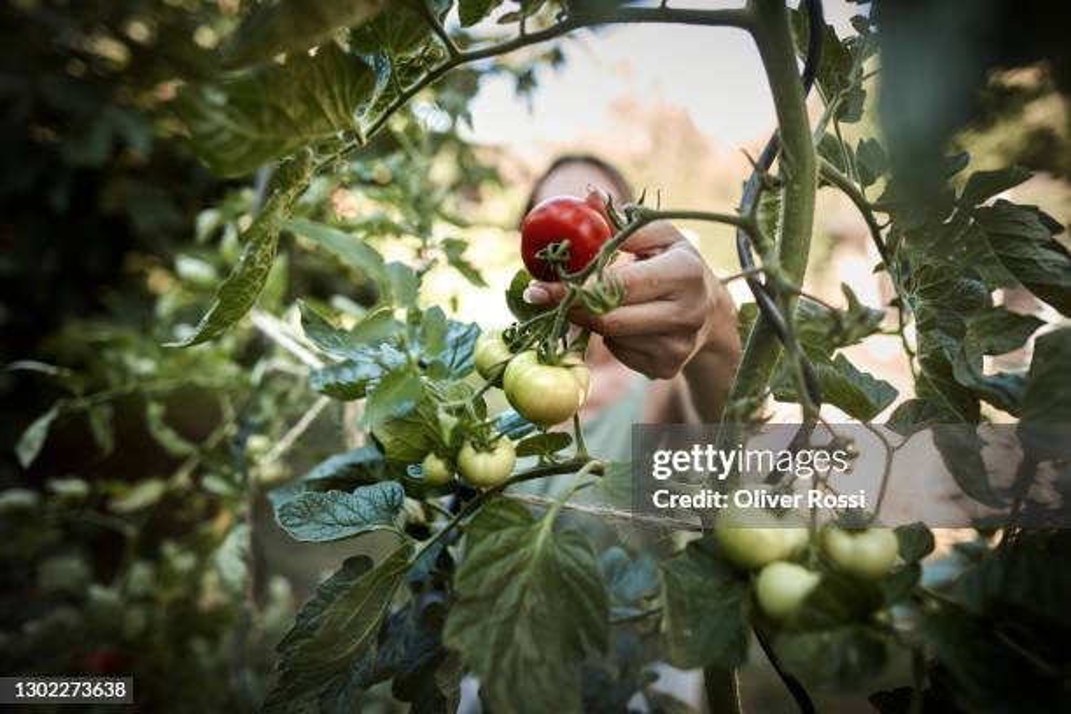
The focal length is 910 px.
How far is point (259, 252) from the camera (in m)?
0.572
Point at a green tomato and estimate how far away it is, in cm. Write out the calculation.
Pixel: (756, 536)
Edge pixels: (714, 531), (805, 541)
Span in pixels = sqrt((805 - 714)^2 + (541 - 531)^2) = 92 px
True span: about 5.1 cm
Depth = focal length * true span / span in pixels = 910 * 5.1 / 92 = 50.4 cm
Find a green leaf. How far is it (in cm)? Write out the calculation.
Pixel: (275, 109)
Edge pixels: (191, 137), (373, 76)
Span in pixels = sqrt((373 - 191)^2 + (137 - 76)^2) = 192 px
True span: about 10.3 cm
Depth = focal length * true span / span in pixels = 910 * 10.3 / 192 = 48.8 cm
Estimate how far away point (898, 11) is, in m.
0.357
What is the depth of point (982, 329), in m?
0.664
